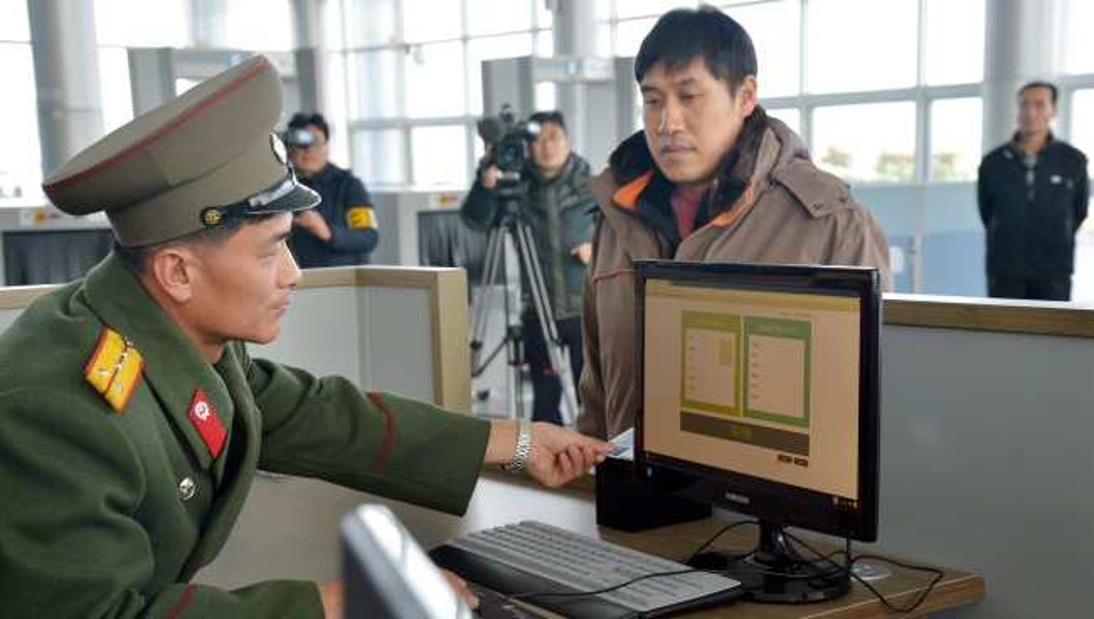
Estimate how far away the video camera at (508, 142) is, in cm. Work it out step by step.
Edges: (507, 103), (507, 172)
True span ≈ 25.2 cm
Span in pixels = 172 − 103 = 69 px
Focal length ≈ 1300 px
Depth = focal length × true span ÷ span in pixels = 1300 × 25.2 ÷ 69 = 474.8 cm
